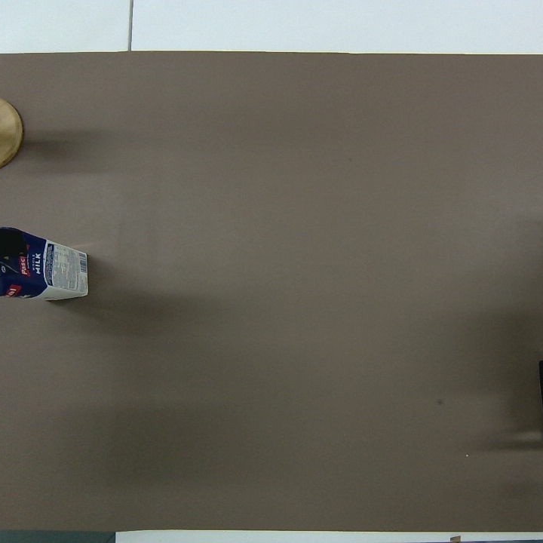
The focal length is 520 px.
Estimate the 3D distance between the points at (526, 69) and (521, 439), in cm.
62.2
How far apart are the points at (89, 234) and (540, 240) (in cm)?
75.0
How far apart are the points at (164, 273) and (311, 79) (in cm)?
41.4
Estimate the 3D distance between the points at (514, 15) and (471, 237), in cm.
40.8
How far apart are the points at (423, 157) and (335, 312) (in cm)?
30.1
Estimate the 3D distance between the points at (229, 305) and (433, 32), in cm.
59.3
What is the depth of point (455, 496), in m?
0.814
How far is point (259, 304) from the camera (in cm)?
85.2
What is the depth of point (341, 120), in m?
0.886
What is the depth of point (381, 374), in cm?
84.0
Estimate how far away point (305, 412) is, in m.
0.836
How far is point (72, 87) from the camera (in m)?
0.889
